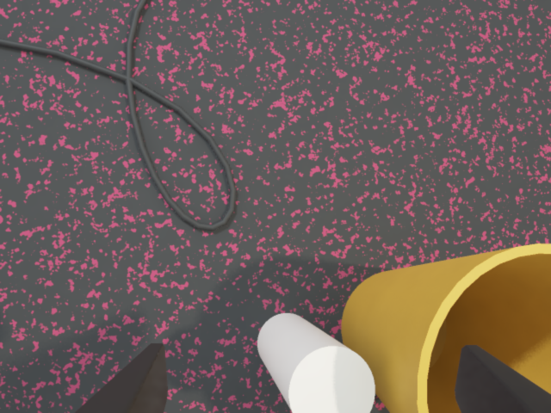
### Which one is more in the foreground, the point at (x=337, y=78) or the cup at (x=481, y=317)? Reply in plain English.
That would be the cup at (x=481, y=317).

### From the cup at (x=481, y=317), how far is the point at (x=4, y=359) (centimetres)? Round it. Reply in plain English.
approx 23 centimetres

### Depth check: which is nearer the camera, the cylinder at (x=314, y=367) or the point at (x=134, y=298)? Reply in plain English.
The cylinder at (x=314, y=367), I think.

### Between the point at (x=256, y=212) and the cylinder at (x=314, y=367), how far is it (centimetres)? Round it. Reply in plain English.
Around 10 centimetres.

### camera to the point at (x=4, y=359) distance pls
In centimetres, please. Round it. Reply in plain English.
22 centimetres from the camera.

### Looking at this photo, is the point at (x=505, y=46) or the point at (x=97, y=97) farther from where the picture was taken? Reply in plain English.
Farther: the point at (x=505, y=46)

